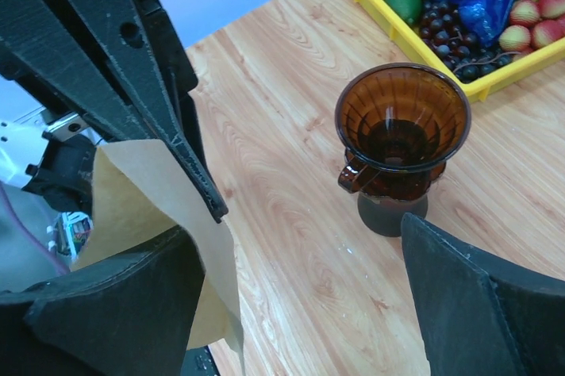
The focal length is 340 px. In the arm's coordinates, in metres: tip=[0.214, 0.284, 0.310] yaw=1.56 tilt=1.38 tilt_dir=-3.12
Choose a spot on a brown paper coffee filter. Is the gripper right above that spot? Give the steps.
Brown paper coffee filter: pixel (147, 199)
Where the gripper would land: (340, 317)
Offset right in the image ≈ -0.042 m
Offset up in the image ≈ -0.005 m, after correcting for the viewing angle (in raw pixels, the point is above the landing spot)
Image right, in the arm's axes = (cos(yaw), sin(yaw)) = (cos(1.56), sin(1.56)) = (0.011, 1.000)
Image up, in the arm's axes = (-sin(yaw), cos(yaw)) = (-1.000, 0.011)
Move = offset right × image right + offset up × image up = -0.042 × (0.011, 1.000) + (-0.005) × (-1.000, 0.011) = (0.005, -0.042) m
Target = tip + move = (0.214, 0.284) + (0.005, -0.042) = (0.219, 0.242) m
Length of the move = √(0.005² + (-0.042)²) = 0.042 m
Lined up (within 0.02 m)? 0.042 ≥ 0.02, so no
